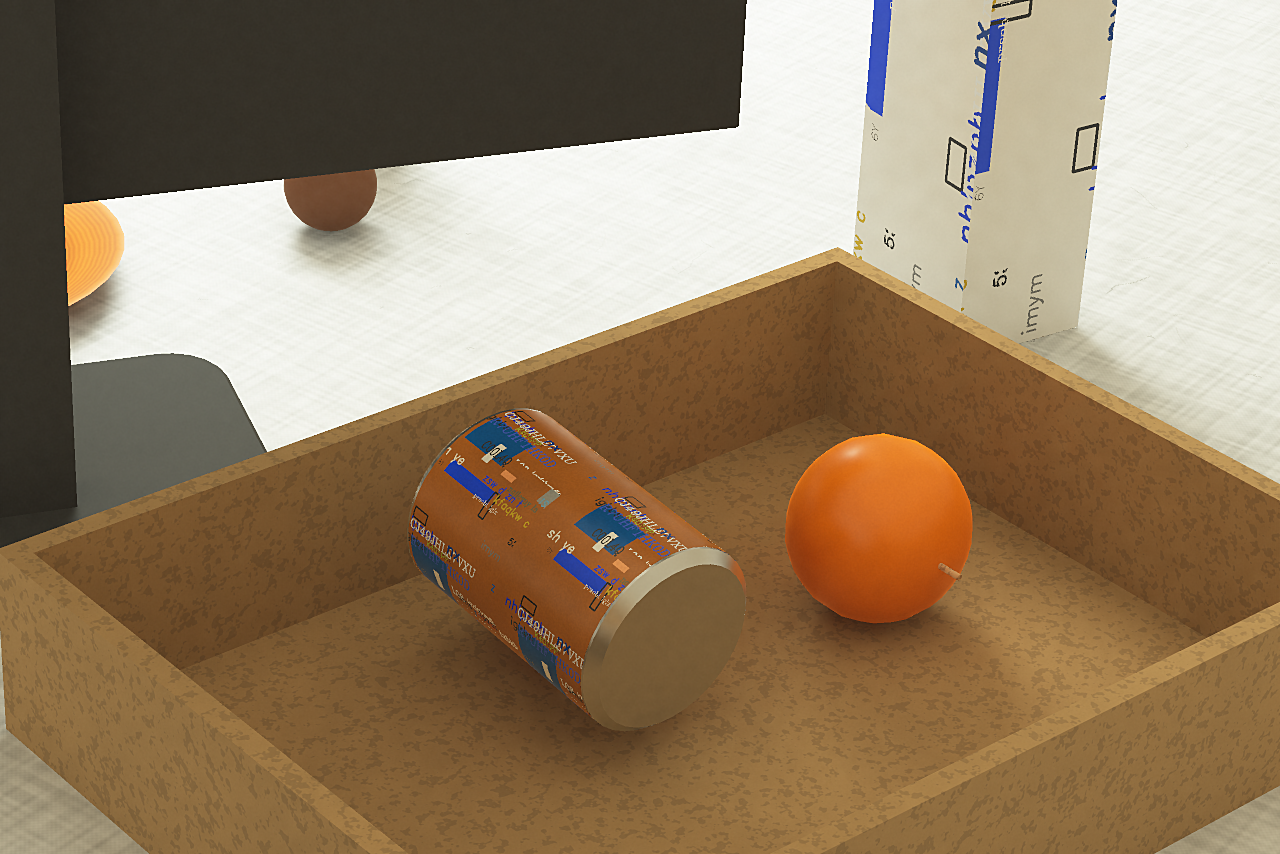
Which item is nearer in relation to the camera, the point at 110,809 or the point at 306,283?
the point at 110,809

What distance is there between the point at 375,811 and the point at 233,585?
11.7 cm

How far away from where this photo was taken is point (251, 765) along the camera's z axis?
107.3 cm

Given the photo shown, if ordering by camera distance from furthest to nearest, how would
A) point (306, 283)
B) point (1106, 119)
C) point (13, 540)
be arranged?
point (1106, 119) > point (306, 283) > point (13, 540)

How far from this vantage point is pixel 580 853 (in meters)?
1.154

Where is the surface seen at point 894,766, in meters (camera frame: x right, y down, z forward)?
(0.091, 0.121, 1.207)

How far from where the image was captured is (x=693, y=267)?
154.6cm

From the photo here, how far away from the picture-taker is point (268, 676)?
1239 millimetres

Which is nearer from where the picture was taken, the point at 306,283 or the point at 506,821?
the point at 506,821

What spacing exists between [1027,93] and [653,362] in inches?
8.39

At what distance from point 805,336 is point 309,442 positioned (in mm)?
248

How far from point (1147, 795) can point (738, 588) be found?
158 millimetres

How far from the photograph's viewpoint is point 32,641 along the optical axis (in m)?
1.170

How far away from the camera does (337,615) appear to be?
4.187 ft

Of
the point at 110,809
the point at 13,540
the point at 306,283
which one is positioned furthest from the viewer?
the point at 306,283

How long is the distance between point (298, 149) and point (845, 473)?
24.9cm

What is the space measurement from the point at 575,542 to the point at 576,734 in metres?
0.084

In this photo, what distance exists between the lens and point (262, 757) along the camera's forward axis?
1.072 metres

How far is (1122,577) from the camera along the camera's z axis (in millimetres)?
1315

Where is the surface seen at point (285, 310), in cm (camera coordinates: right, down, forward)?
(-15.6, -5.1, 149.3)

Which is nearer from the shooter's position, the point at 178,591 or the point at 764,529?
the point at 178,591

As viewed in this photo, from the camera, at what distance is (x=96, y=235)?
4.982 feet

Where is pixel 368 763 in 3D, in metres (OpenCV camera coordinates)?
(-0.096, 0.118, 1.194)
